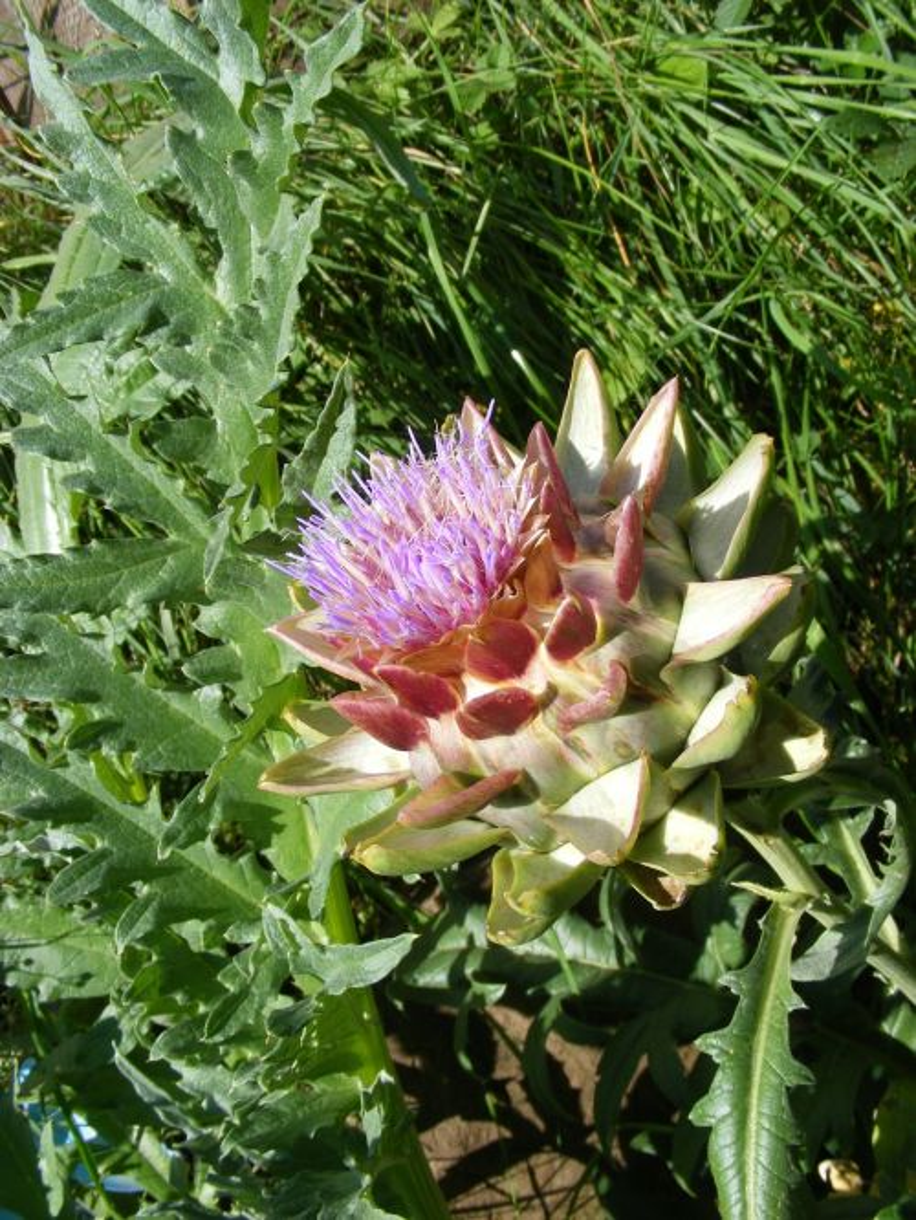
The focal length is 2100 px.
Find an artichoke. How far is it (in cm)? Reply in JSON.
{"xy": [554, 654], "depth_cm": 43.9}
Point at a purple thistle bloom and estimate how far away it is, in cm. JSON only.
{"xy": [416, 543], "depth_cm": 46.2}
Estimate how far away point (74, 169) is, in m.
0.553
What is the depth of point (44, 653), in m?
0.531
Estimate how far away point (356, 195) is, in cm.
68.7
